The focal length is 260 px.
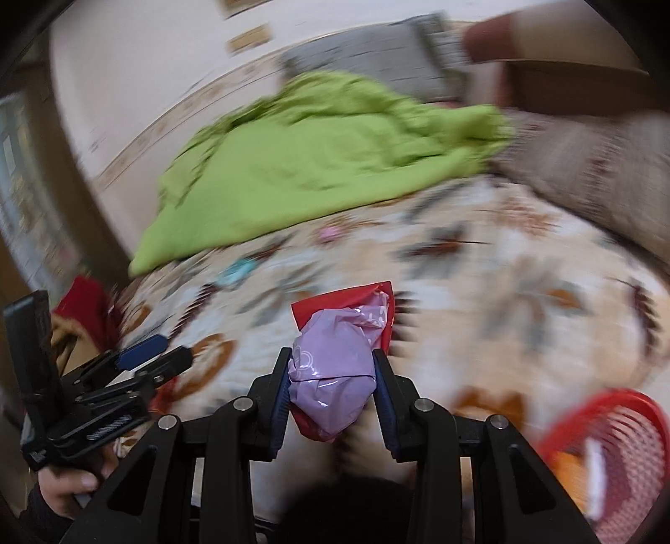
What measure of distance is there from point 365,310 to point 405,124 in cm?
64.7

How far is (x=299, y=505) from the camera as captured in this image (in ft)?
0.511

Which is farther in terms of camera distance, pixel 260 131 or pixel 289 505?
pixel 260 131

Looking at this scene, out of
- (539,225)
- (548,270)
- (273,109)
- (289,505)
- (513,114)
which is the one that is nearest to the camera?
(289,505)

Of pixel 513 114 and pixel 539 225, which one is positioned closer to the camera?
pixel 539 225

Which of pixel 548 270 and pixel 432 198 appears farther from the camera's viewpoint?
pixel 432 198

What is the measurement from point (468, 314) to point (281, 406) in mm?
231

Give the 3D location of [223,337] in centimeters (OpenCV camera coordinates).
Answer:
(-16.1, 7.2, 35.9)

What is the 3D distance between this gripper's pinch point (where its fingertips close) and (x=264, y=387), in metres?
0.049

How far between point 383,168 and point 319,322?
61.3 centimetres

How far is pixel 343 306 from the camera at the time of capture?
0.126 m

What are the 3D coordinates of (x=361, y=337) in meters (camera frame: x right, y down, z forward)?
(0.014, 0.022, 0.115)

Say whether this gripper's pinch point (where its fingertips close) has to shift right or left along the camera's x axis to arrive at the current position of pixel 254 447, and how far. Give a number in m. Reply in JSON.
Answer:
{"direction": "left", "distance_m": 0.023}

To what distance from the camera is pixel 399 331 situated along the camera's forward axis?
261 millimetres

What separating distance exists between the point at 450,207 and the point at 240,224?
50.2cm

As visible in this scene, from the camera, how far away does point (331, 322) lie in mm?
117

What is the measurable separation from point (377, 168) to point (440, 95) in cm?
43.9

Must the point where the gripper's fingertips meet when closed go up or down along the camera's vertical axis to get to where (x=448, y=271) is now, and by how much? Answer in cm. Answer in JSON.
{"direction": "up", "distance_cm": 6.0}

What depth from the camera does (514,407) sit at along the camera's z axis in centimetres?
15.9

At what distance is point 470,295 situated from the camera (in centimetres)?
26.4

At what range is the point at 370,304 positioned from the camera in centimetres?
13.2

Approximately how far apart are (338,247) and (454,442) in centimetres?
40.6

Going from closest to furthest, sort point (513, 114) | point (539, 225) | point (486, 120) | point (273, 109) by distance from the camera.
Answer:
1. point (539, 225)
2. point (486, 120)
3. point (513, 114)
4. point (273, 109)

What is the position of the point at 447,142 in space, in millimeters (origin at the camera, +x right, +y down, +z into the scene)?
(281, -355, 501)

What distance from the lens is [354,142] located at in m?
0.618

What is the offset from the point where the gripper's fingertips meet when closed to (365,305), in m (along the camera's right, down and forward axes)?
(0.017, -0.028, 0.002)

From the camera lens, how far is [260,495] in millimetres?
174
